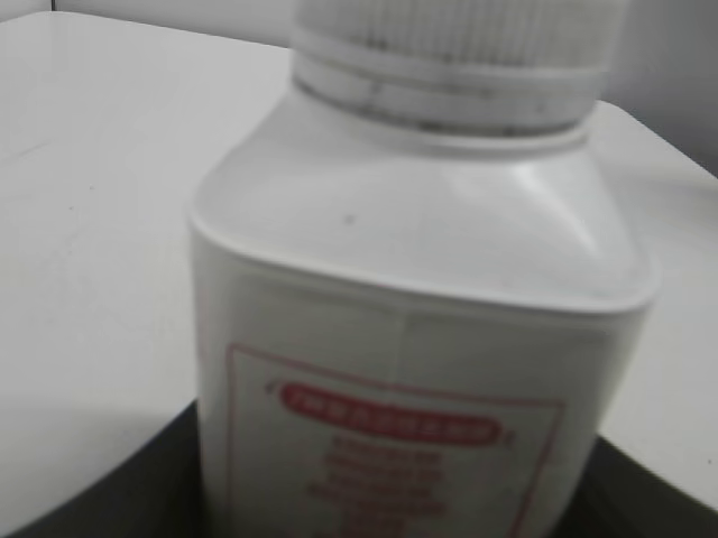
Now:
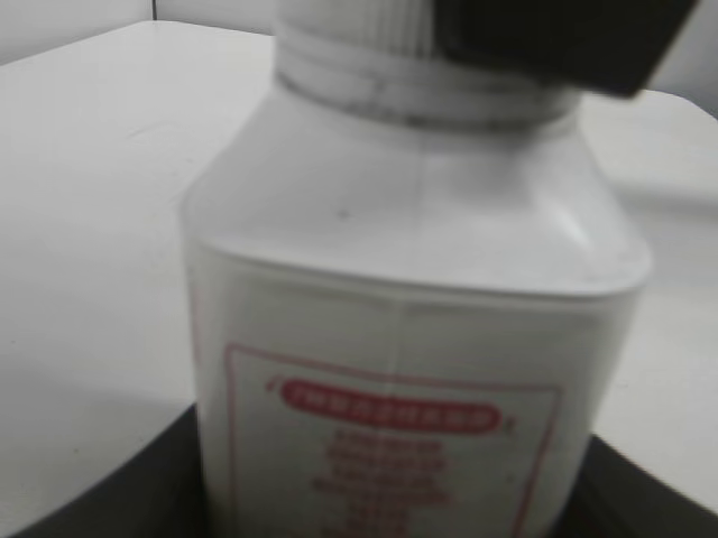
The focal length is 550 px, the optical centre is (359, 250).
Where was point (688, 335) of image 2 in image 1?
[675, 376]
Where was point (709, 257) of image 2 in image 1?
[675, 279]
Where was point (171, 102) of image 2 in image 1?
[72, 107]
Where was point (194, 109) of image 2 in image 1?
[101, 115]
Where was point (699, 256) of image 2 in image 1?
[665, 278]
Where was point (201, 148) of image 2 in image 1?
[110, 164]
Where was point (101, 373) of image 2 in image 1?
out of view
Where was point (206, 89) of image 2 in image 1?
[116, 91]
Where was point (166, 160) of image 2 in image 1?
[66, 181]
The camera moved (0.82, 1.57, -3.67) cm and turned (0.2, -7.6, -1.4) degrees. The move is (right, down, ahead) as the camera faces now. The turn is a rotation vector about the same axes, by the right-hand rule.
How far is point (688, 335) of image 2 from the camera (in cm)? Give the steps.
Same point in image 1: (675, 376)
Lens distortion: small
With the camera's turn undone = (675, 376) rotated by (-0.2, 7.6, 1.4) degrees = (777, 399)
Parallax in x = 777 - 688 = 89 px
Pixels from centre = 777 - 359 = 418 px
Depth = (focal length · move right - pixels from centre · move ahead) / parallax = (550 · 0.82 - 418 · (-3.67)) / 89 = (451 - (-1534.06)) / 89 = 1985.06 / 89 = 22.3 cm
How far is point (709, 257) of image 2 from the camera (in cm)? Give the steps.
Same point in image 1: (675, 279)
Lens distortion: small
With the camera's turn undone = (675, 279) rotated by (-0.2, 7.6, 1.4) degrees = (780, 293)
Parallax in x = 780 - 709 = 71 px
Pixels from centre = 780 - 359 = 421 px
Depth = (focal length · move right - pixels from centre · move ahead) / parallax = (550 · 0.82 - 421 · (-3.67)) / 71 = (451 - (-1545.07)) / 71 = 1996.07 / 71 = 28.1 cm
